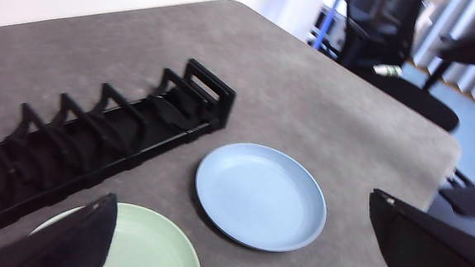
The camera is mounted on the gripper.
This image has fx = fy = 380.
> the plate at column 257, row 193, width
I need it in millimetres. Roughly is fine.
approx. 200 millimetres
> Could you estimate how far the plate at column 257, row 193 is from the camera (millimetres)? Roughly is fine.
approx. 577 millimetres
